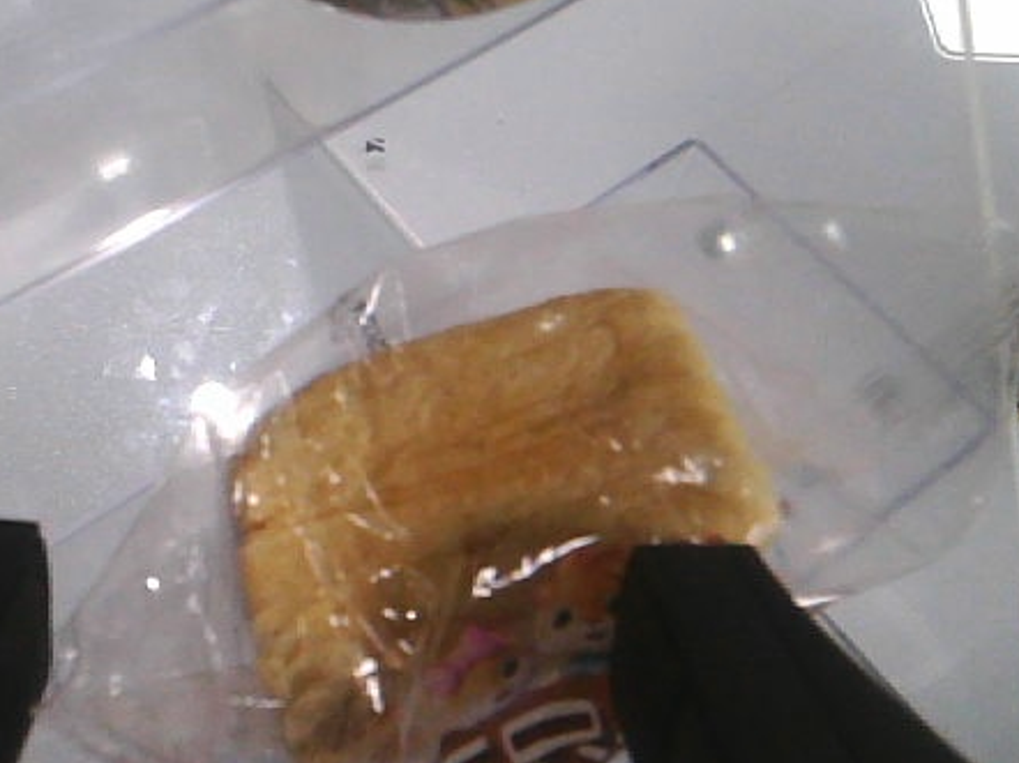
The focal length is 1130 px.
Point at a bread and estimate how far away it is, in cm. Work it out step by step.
Pixel: (432, 469)
Edges: (254, 621), (713, 375)
Apparent span = sqrt((713 - 254)^2 + (621 - 375)^2) = 521 px
Actual span: about 6.6 cm
Distance from the camera = focal length * actual span / apparent span = 1130 * 6.6 / 521 = 14.3 cm
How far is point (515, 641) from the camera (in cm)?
13.2
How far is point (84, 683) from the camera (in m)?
0.173
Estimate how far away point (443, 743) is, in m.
0.135
